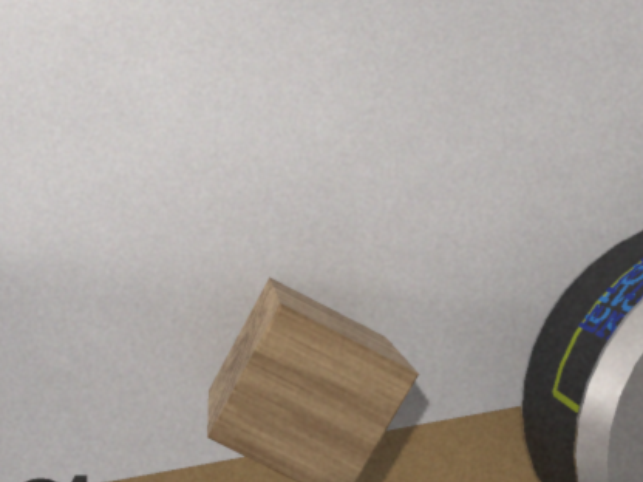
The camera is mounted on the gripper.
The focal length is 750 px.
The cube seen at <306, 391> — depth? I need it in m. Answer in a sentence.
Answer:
The cube seen at <306, 391> lies at roughly 0.145 m from the camera.
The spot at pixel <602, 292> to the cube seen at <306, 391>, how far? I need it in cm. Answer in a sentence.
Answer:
The cube seen at <306, 391> lies at a distance from the spot at pixel <602, 292> of about 6.6 cm.
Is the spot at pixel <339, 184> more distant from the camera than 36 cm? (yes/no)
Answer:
No.
